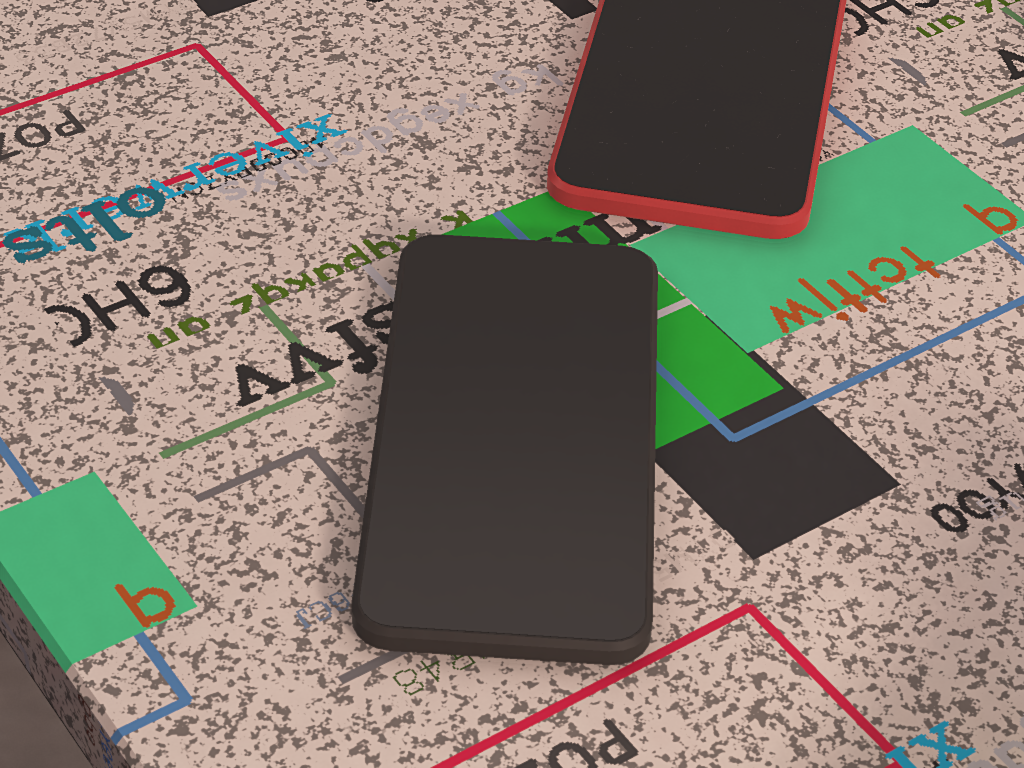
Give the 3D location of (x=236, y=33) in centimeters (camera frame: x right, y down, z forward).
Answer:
(-8.7, -11.0, 73.6)

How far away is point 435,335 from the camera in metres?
0.623

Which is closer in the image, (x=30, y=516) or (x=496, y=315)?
(x=30, y=516)

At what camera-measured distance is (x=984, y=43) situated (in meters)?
0.746

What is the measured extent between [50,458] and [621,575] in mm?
150

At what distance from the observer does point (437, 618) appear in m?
0.551

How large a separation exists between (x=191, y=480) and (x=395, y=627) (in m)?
0.077

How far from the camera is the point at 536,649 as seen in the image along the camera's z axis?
1.799 feet

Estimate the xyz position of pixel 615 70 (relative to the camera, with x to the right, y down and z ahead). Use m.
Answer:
(0.032, -0.096, 0.714)

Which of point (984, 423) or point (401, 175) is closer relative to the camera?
point (984, 423)

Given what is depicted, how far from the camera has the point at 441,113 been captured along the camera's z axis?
70.9cm

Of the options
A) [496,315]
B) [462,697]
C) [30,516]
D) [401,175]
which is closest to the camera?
[462,697]

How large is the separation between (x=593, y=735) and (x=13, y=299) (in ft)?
0.700

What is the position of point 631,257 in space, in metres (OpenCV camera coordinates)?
(0.033, -0.035, 0.649)

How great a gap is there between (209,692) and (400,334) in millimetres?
124

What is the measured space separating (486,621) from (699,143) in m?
0.197

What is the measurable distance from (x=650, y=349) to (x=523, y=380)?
0.036 metres

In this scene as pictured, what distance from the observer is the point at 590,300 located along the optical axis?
636 millimetres

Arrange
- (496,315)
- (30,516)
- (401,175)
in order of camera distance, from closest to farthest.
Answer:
(30,516) < (496,315) < (401,175)

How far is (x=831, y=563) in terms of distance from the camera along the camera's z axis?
22.79 inches

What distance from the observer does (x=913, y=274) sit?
26.03 inches

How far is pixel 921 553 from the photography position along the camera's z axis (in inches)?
22.93

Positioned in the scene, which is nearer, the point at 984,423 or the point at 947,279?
the point at 984,423
